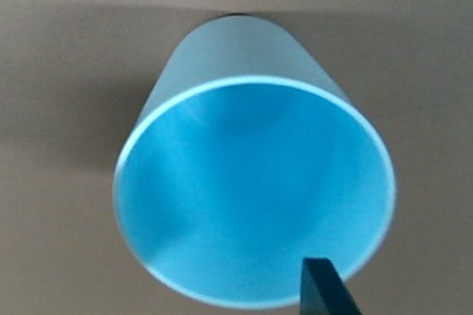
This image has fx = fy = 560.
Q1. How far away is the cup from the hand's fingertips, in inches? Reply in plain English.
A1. Close to 3.0 inches.

